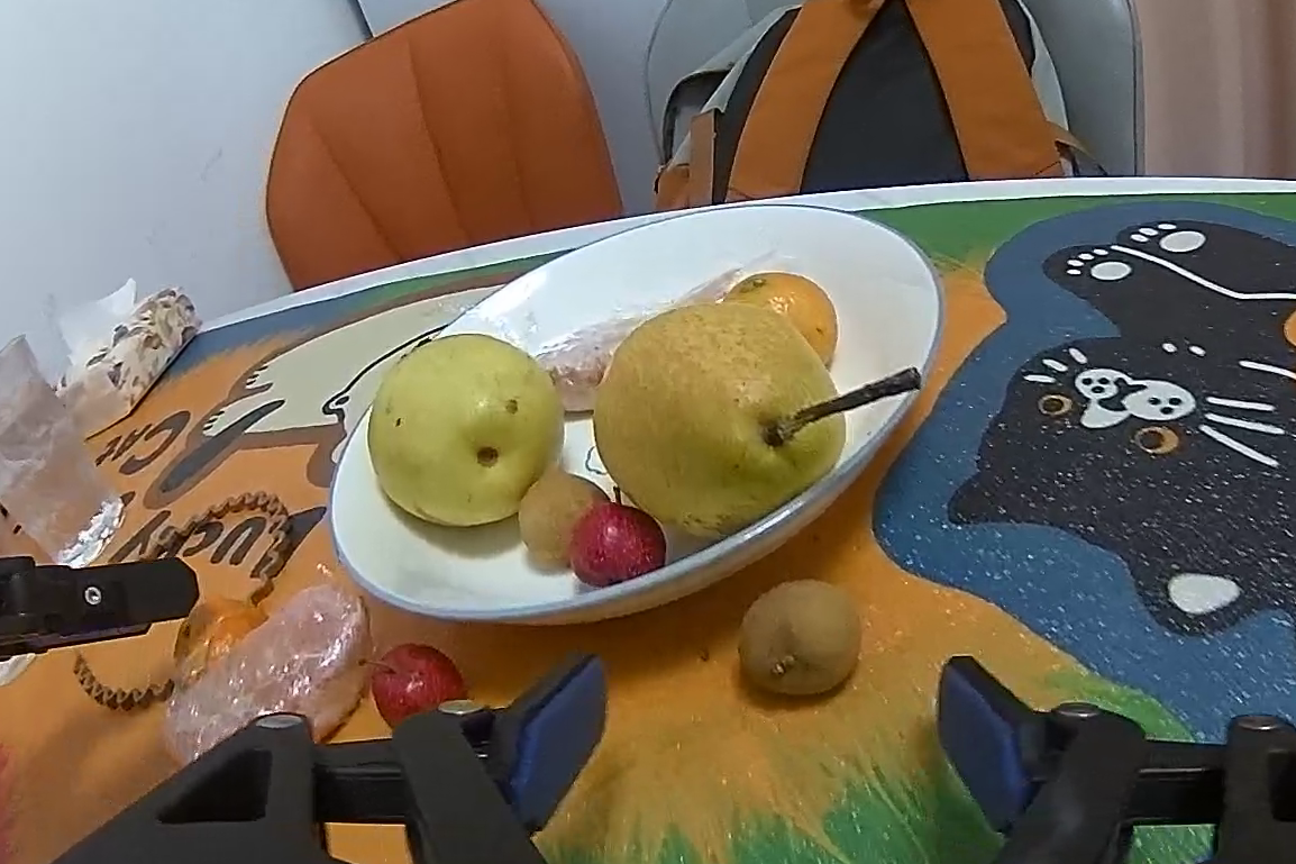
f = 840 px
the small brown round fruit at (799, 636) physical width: 2.7 cm
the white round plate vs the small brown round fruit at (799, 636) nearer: the small brown round fruit
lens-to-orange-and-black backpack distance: 60.7 cm
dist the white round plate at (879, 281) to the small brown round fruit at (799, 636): 13.4 cm
